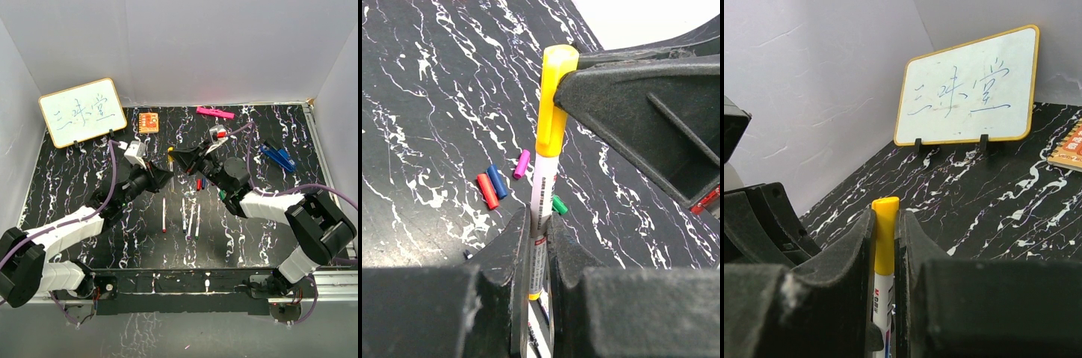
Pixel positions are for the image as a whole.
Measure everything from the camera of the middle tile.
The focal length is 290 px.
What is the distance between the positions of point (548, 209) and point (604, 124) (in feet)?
0.154

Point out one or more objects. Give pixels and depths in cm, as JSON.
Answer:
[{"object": "yellow cap", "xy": [550, 95], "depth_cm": 10.6}, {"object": "white pen", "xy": [540, 179], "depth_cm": 12.7}]

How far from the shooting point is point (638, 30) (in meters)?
0.668

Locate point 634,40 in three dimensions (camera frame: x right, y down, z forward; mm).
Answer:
(219, -325, 681)

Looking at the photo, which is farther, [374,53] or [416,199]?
[374,53]

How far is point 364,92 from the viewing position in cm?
31.8

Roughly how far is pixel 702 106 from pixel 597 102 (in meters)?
0.048

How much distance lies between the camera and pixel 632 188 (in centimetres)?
50.7

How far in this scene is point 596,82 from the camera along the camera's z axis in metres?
0.102

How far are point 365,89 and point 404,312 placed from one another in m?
0.358

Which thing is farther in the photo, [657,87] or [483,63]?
[483,63]

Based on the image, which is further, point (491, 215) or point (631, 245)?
point (631, 245)

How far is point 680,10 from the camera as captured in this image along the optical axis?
0.602m

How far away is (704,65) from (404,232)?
27.3cm

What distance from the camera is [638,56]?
117 mm

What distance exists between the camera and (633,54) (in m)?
0.117

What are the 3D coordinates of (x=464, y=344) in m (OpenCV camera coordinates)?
(-0.008, 0.016, 0.029)

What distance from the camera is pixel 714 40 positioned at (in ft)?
0.412
